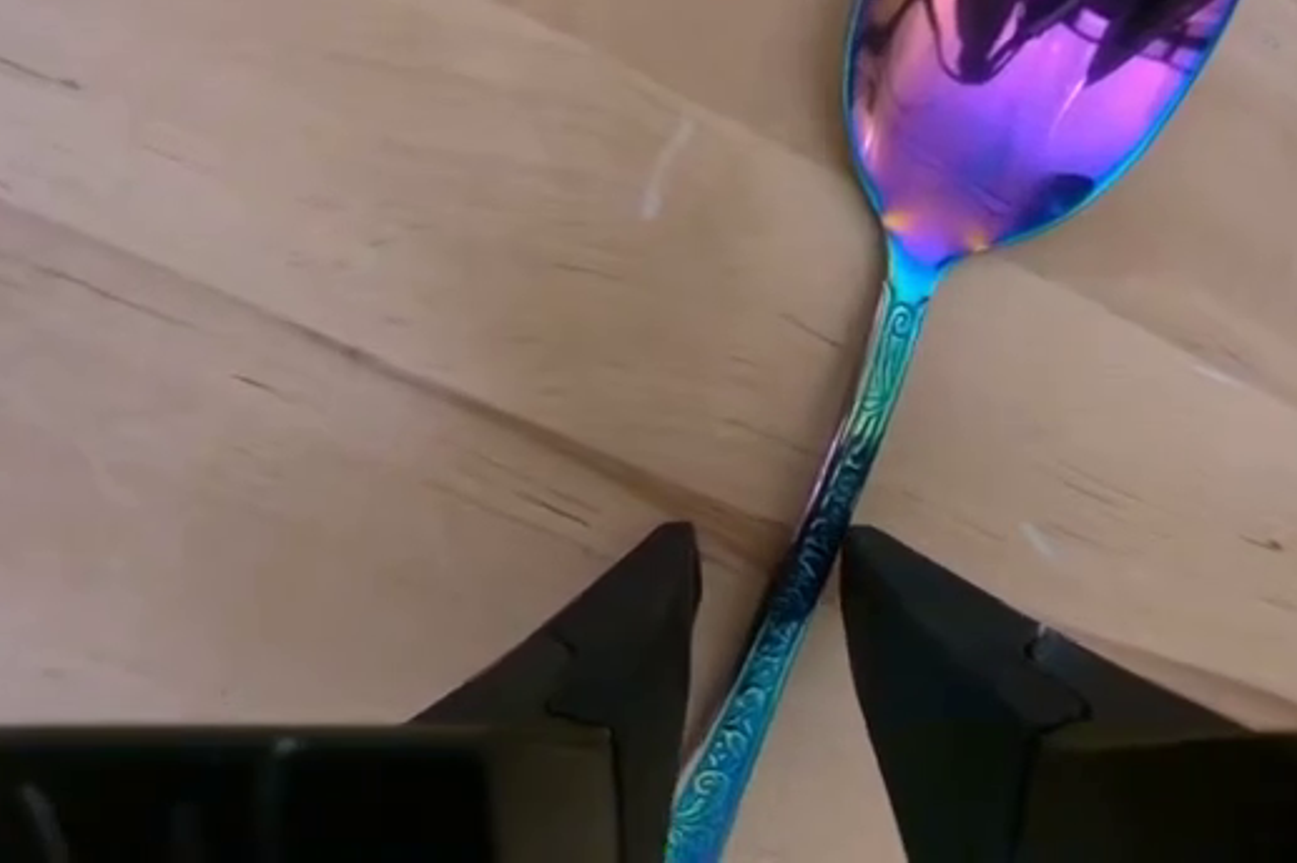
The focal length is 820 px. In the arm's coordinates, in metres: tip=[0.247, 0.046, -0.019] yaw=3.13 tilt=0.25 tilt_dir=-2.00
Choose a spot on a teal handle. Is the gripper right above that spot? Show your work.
Teal handle: pixel (841, 485)
Where the gripper would land: (776, 552)
Offset right in the picture ≈ 0.006 m
Offset up in the picture ≈ 0.011 m
Picture right, in the arm's axes = (cos(yaw), sin(yaw)) = (cos(3.13), sin(3.13)) = (-1.000, 0.012)
Picture up, in the arm's axes = (-sin(yaw), cos(yaw)) = (-0.012, -1.000)
Move = offset right × picture right + offset up × picture up = 0.006 × (-1.000, 0.012) + 0.011 × (-0.012, -1.000) = (-0.006, -0.011) m
Target = tip + move = (0.247, 0.046) + (-0.006, -0.011) = (0.241, 0.035) m
Length of the move = √((-0.006)² + (-0.011)²) = 0.013 m
Lined up (within 0.02 m)? 0.013 < 0.02, so yes
